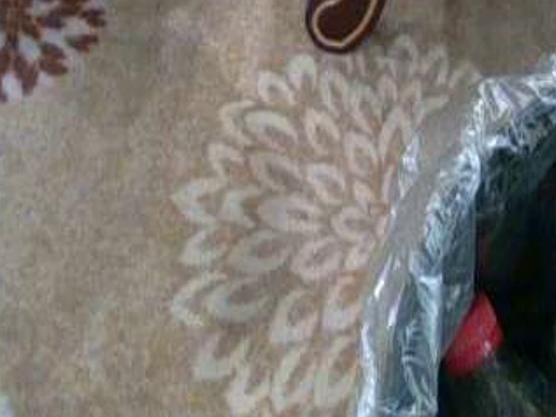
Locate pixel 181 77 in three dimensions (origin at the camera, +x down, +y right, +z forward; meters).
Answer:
(-0.114, -0.110, 0.688)

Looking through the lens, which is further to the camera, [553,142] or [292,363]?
[292,363]

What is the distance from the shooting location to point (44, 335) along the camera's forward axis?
55.2cm

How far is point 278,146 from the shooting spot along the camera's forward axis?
0.642 m

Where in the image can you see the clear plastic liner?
[420, 275]

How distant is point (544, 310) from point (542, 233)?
4.6cm

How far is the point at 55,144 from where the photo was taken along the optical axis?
64.8 cm

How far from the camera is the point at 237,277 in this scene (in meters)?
0.573

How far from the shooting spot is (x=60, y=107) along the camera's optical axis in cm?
67.0

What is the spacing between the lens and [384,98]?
2.199 ft

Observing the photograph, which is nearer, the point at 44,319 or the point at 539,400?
the point at 539,400

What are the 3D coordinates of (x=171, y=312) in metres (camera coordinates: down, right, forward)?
(0.075, -0.101, 0.558)

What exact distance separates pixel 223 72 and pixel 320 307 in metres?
0.257

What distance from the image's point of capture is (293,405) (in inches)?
20.28

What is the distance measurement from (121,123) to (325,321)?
0.287m

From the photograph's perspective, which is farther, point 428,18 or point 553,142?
point 428,18

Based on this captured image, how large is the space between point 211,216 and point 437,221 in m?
0.453

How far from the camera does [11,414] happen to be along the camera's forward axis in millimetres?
521
